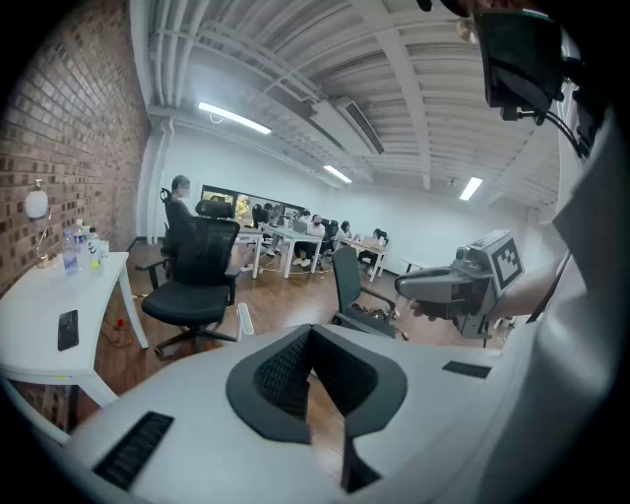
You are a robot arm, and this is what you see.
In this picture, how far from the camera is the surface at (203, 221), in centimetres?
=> 112.6 cm.
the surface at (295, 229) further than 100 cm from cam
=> Yes.
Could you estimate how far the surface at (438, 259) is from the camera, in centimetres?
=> 309.1 cm.
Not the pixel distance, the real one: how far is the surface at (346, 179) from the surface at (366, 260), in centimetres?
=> 237.9 cm.
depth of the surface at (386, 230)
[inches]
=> 158.5 in.
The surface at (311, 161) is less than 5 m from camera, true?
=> Yes.
